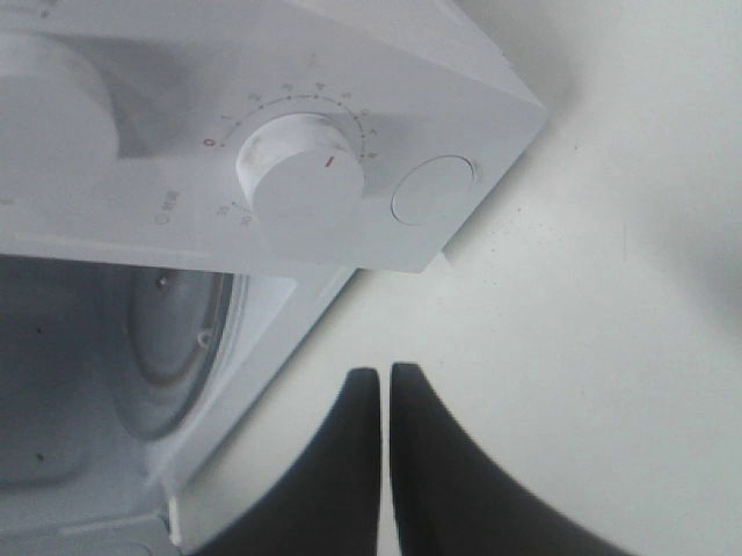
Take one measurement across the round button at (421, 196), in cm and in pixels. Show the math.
Physical span ≈ 3.5 cm
Edge pixels: (393, 213), (471, 168)
Apparent span = √((471 - 393)² + (213 - 168)²) = 90 px
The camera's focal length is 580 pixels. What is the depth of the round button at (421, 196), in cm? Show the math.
Depth = focal length · physical span / apparent span = 580 · 3.5 / 90 = 22.6 cm
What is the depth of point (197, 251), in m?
0.200
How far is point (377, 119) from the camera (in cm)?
18.5
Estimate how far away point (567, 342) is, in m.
0.224
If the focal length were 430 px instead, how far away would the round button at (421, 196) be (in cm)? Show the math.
Depth = focal length · physical span / apparent span = 430 · 3.5 / 90 = 16.7 cm
